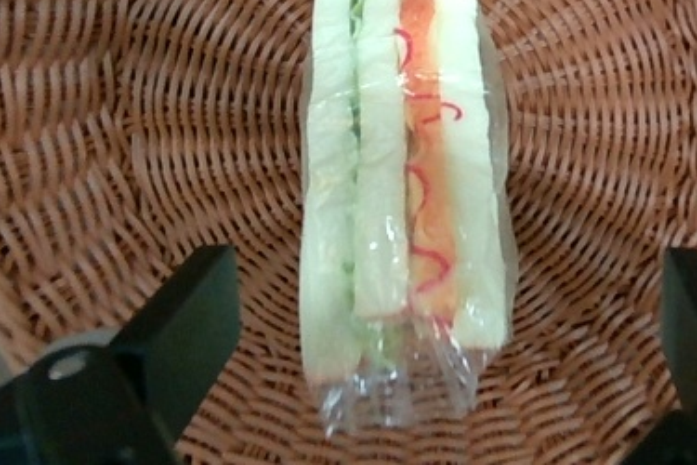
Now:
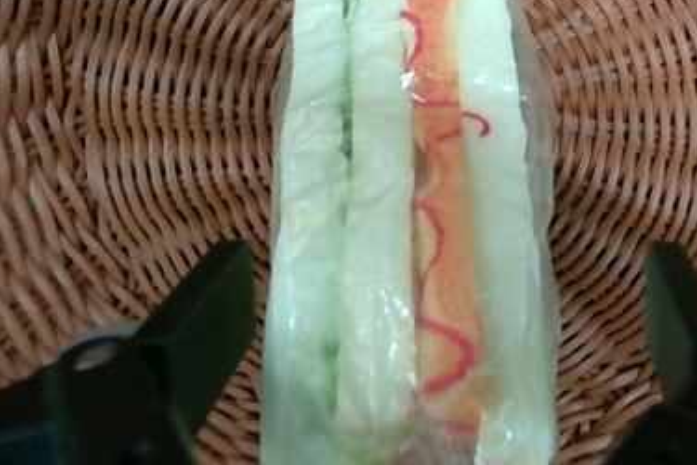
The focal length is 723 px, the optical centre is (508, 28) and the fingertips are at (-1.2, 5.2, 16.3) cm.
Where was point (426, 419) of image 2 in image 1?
[417, 311]
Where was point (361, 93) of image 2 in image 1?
[366, 89]
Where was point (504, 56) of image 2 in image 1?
[473, 62]
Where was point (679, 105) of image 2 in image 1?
[617, 104]
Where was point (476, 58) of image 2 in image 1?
[452, 63]
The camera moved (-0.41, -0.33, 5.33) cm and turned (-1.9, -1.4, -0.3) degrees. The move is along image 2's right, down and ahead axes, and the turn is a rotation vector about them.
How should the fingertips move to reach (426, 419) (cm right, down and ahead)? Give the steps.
Match in image 1: (417, 311)
Lens distortion: small
Corrected for the turn = (417, 311) rotated by (1.9, 1.4, 0.3) degrees = (435, 283)
Shift in y = 283 - 419 = -136 px
Pixels from centre = 283 - 28 = 255 px
Depth = (focal length * move down - pixels from centre * move ahead) / shift = (723 * (-0.33) - 255 * 5.33) / (-136) = (-238.59 - 1359.15) / (-136) = -1597.74 / (-136) = 11.7 cm
Right of the camera = (x - centre x) * depth / focal length = (426 - 508) * 11.7 / 723 = -1.3 cm
Down from the camera = (y - centre y) * depth / focal length = (419 - 28) * 11.7 / 723 = 6.3 cm
Offset = (right, down, depth) - fingertips = (-1.3, 6.3, 11.7) - (-1.2, 5.2, 16.3) = (-0.1, 1.1, -4.6) cm
If I closed now, would that point be between the fingertips? maybe
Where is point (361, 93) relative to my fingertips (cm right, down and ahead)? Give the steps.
Match in image 1: (366, 89)
Lens distortion: small
Corrected for the turn = (366, 89) rotated by (1.9, 1.4, 0.3) degrees = (384, 64)
Shift in y = 64 - 93 = -29 px
Pixels from centre = 64 - 28 = 36 px
Depth = (focal length * move down - pixels from centre * move ahead) / shift = (723 * (-0.33) - 36 * 5.33) / (-29) = (-238.59 - 191.88) / (-29) = -430.47 / (-29) = 14.8 cm
Right of the camera = (x - centre x) * depth / focal length = (361 - 508) * 14.8 / 723 = -3.0 cm
Down from the camera = (y - centre y) * depth / focal length = (93 - 28) * 14.8 / 723 = 1.3 cm
Offset = (right, down, depth) - fingertips = (-3.0, 1.3, 14.8) - (-1.2, 5.2, 16.3) = (-1.8, -3.9, -1.5) cm
If I closed now, would that point be between the fingertips? no
